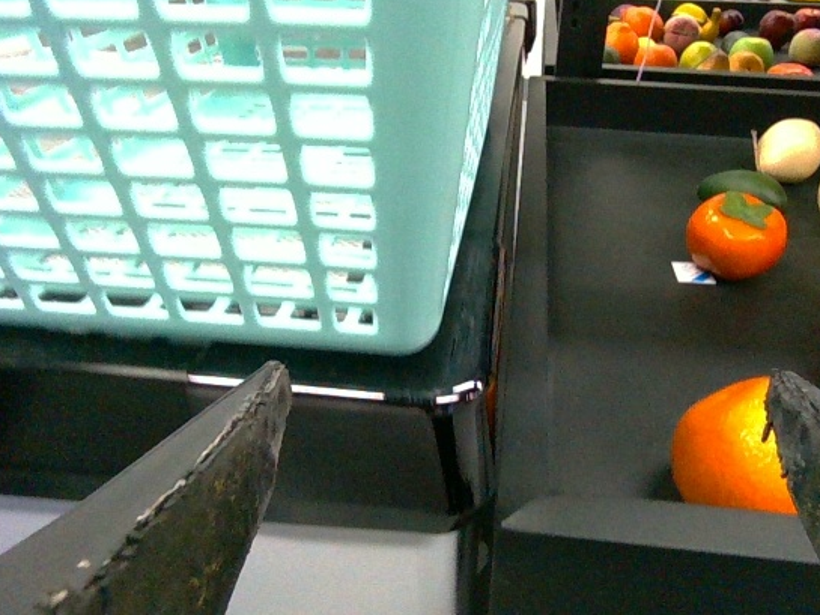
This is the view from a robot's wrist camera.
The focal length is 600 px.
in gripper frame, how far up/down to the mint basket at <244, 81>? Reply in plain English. The up/down offset of the mint basket at <244, 81> from the tool axis, in the gripper's frame, is 0.033 m up.
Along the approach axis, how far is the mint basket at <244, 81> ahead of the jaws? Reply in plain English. In the gripper's forward direction, the gap from the tips to the mint basket at <244, 81> measures 0.075 m.
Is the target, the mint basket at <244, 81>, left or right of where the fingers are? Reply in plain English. Horizontally, the mint basket at <244, 81> is offset from the gripper to the left.
